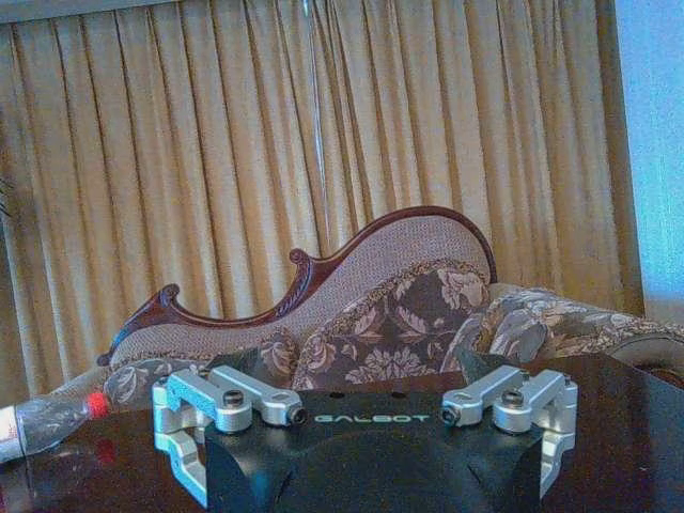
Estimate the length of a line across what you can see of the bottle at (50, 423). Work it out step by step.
Real size ≈ 6.0 cm
Endpoints: (42, 396), (57, 443)
Apparent size = √((57 − 42)² + (443 − 396)²) = 49 px
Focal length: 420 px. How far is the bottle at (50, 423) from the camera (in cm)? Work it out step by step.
Distance from the camera = focal length × real size / apparent size = 420 × 6.0 / 49 = 51.4 cm
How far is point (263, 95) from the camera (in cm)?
223.5
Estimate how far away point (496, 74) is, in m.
2.261
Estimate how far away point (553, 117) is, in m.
2.279
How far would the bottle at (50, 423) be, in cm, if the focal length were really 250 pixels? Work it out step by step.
Distance from the camera = focal length × real size / apparent size = 250 × 6.0 / 49 = 30.6 cm
